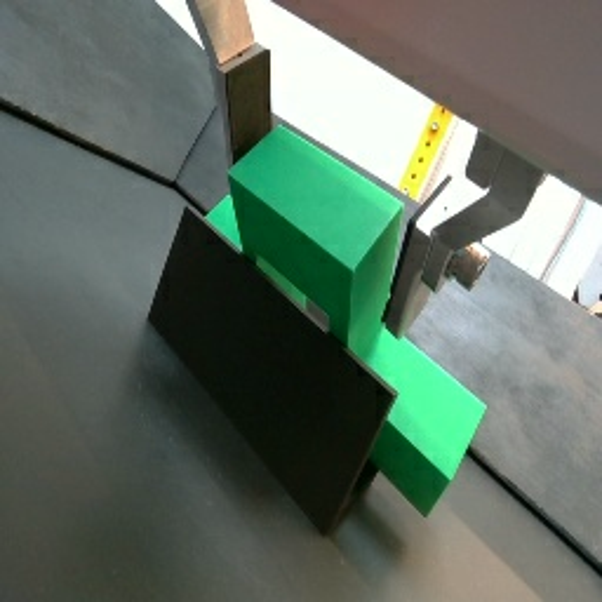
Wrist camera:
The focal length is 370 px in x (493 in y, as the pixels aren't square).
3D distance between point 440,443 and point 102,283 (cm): 17.2
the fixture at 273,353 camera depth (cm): 15.3
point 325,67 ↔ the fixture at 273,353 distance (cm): 59.1
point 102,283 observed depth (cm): 19.1
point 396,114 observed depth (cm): 59.0
